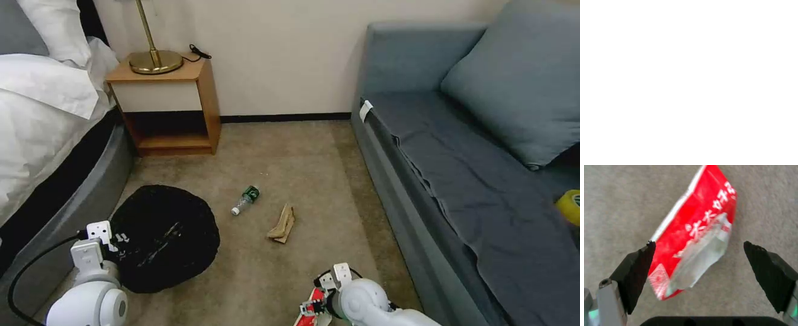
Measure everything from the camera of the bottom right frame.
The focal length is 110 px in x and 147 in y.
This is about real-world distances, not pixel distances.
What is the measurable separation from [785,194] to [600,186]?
0.284 metres

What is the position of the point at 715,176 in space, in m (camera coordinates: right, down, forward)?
(0.031, -0.067, 0.139)

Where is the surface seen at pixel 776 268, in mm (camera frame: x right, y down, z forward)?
(64, 13, 80)

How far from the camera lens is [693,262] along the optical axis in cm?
15.0

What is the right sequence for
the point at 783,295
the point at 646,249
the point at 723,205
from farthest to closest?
1. the point at 723,205
2. the point at 646,249
3. the point at 783,295

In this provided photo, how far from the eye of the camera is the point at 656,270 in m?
0.159

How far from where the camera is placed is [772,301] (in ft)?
0.277

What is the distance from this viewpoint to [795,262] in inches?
6.02

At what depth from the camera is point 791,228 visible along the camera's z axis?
0.150m

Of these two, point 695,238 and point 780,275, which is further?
point 695,238

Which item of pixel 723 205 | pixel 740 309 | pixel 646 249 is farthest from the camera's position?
pixel 740 309

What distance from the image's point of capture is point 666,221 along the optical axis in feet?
0.507

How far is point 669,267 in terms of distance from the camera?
155mm

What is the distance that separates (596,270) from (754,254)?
248mm

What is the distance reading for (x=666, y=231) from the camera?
153 millimetres

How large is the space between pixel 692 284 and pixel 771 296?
0.100m

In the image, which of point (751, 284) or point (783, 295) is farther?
point (751, 284)

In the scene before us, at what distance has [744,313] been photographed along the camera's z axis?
167 millimetres

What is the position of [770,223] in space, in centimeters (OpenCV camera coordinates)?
(11.3, -2.4, 15.3)

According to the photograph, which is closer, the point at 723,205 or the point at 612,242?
the point at 723,205

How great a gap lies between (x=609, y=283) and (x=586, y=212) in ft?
0.599

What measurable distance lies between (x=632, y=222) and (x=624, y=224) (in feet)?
0.046

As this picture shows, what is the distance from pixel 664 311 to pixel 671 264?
0.070 metres
